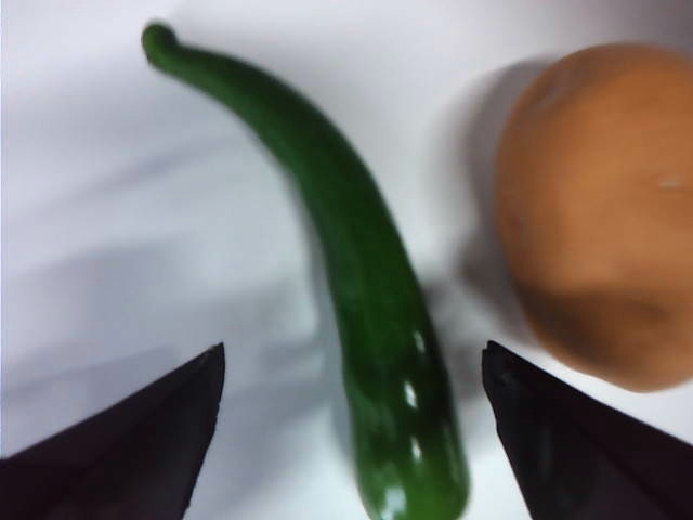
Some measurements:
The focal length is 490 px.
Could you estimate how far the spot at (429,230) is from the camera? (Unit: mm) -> It's 166 millimetres away.
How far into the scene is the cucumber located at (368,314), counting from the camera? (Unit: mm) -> About 129 millimetres from the camera.
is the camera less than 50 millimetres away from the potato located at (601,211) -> No
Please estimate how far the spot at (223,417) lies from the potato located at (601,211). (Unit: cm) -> My estimate is 12.3 centimetres.
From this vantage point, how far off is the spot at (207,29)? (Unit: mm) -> 160 millimetres or so.
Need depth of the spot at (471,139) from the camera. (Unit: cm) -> 16.8 centimetres or so.
